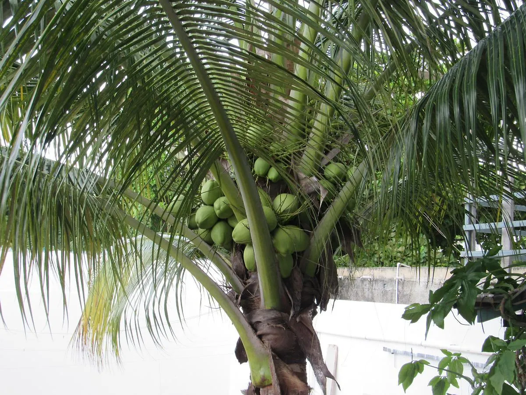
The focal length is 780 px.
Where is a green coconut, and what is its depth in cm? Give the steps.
Location: (289, 239)
Edge pixels: (271, 239), (308, 240)
Size in the image = sqrt((308 - 271)^2 + (240 - 239)^2) = 37 px
True size ≈ 20.8 cm
Depth = focal length * true size / size in the image = 780 * 20.8 / 37 = 438.5 cm
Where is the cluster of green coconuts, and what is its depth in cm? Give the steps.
Location: (274, 211)
Edge pixels: (189, 227), (334, 194)
Size in the image = sqrt((334 - 189)^2 + (227 - 194)^2) = 149 px
True size ≈ 87.0 cm
Depth = focal length * true size / size in the image = 780 * 87.0 / 149 = 455.4 cm
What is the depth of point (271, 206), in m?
4.532
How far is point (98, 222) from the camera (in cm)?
446.2
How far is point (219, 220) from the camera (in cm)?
471.4
